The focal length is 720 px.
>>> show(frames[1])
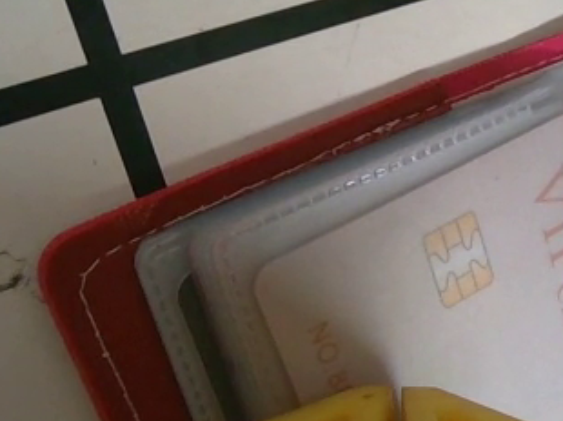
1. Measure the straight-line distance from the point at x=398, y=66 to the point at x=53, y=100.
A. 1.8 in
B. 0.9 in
A. 1.8 in
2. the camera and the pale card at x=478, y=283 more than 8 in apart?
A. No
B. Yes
A. No
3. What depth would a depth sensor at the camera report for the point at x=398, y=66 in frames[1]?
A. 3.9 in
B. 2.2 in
A. 3.9 in
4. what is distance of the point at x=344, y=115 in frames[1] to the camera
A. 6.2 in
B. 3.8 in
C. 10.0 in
B. 3.8 in
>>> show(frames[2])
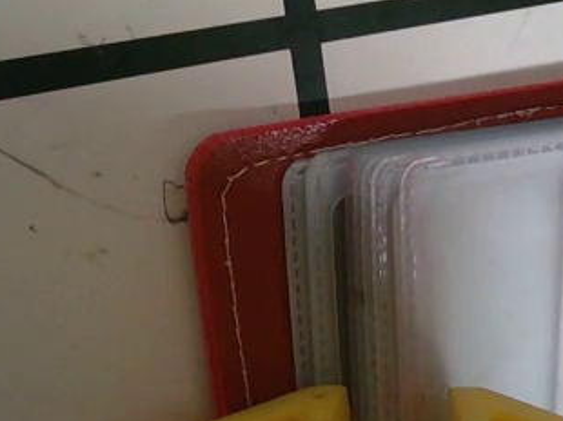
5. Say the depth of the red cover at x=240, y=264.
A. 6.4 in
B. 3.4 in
B. 3.4 in
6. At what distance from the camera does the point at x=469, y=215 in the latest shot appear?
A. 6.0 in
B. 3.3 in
B. 3.3 in
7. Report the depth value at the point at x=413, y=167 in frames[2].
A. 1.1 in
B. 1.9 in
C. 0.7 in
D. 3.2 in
D. 3.2 in
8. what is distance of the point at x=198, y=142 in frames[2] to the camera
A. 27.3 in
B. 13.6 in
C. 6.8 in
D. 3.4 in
D. 3.4 in
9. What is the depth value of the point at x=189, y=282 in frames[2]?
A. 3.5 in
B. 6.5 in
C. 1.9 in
A. 3.5 in
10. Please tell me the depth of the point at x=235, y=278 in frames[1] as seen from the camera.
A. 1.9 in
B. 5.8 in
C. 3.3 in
C. 3.3 in
